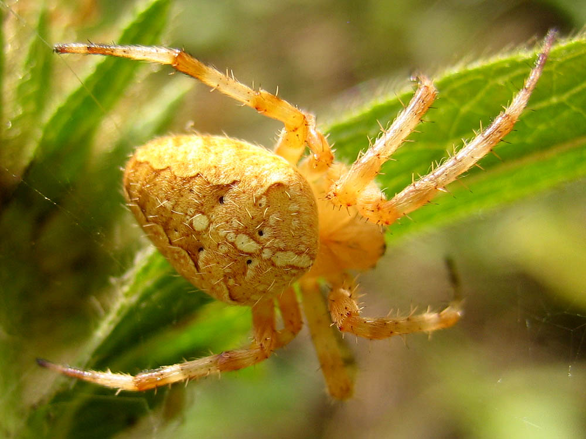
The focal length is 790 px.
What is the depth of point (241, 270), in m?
0.031
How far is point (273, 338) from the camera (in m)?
0.034
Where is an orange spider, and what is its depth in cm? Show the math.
Position in the image: (281, 220)
Edges: (38, 361), (517, 119)
Span in pixels = sqrt((517 - 38)**2 + (361 - 119)**2) = 537 px
Physical span ~ 2.1 cm
Depth = focal length * physical span / span in pixels = 790 * 2.1 / 537 = 3.1 cm
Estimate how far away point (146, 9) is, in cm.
2.8
